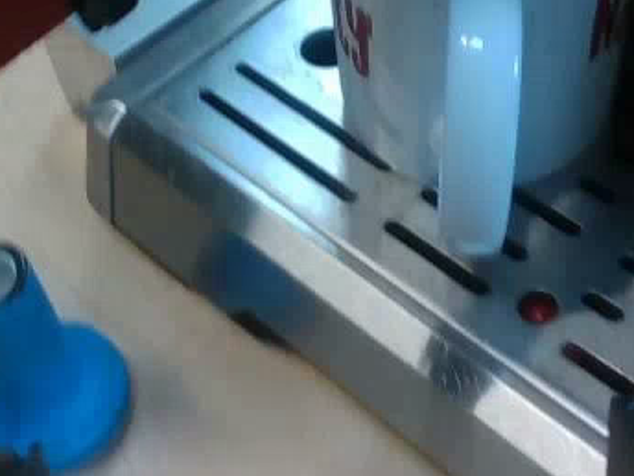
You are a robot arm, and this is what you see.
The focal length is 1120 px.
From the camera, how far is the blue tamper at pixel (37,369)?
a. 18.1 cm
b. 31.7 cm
b. 31.7 cm
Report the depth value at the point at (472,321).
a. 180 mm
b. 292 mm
b. 292 mm
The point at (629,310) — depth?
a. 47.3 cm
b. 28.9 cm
b. 28.9 cm
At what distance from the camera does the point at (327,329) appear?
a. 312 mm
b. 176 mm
a. 312 mm
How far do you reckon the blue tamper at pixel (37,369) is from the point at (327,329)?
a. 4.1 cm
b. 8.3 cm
b. 8.3 cm
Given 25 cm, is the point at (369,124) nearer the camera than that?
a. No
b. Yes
a. No
